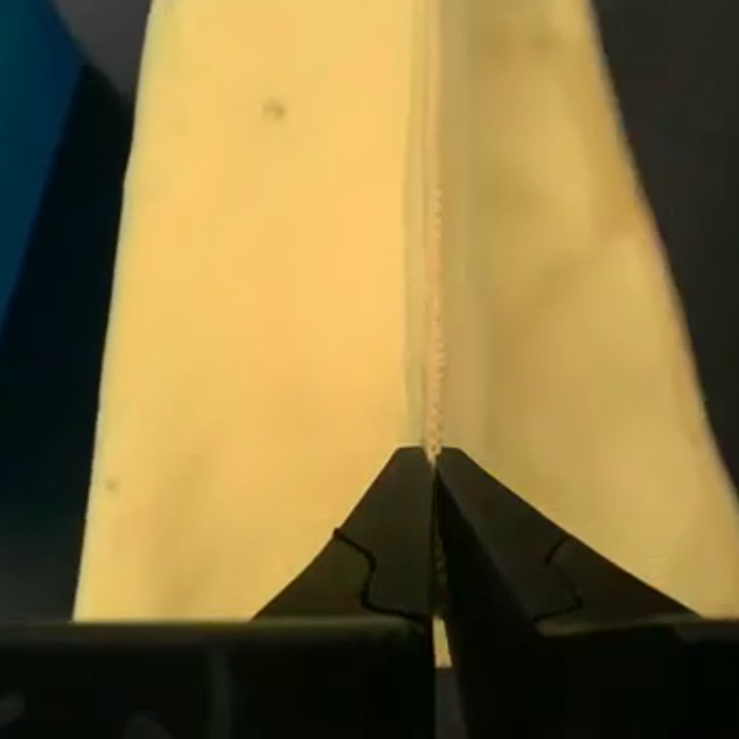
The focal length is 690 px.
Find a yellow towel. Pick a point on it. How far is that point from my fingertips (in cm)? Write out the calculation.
Where the fingertips would meet: at (432, 485), depth ≈ 11.0 cm
Yellow towel: at (393, 288), depth ≈ 22.7 cm
Ahead = object depth − fingertip depth = 22.7 − 11.0 = 11.7 cm
Right of the fingertips ≈ -0.2 cm
Down from the fingertips ≈ -4.5 cm
Total distance = √(ahead² + right² + down²) = √(11.7² + (-0.2)² + (-4.5)²) = 12.5 cm
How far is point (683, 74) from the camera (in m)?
0.242
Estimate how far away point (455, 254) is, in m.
0.221
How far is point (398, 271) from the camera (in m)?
0.230
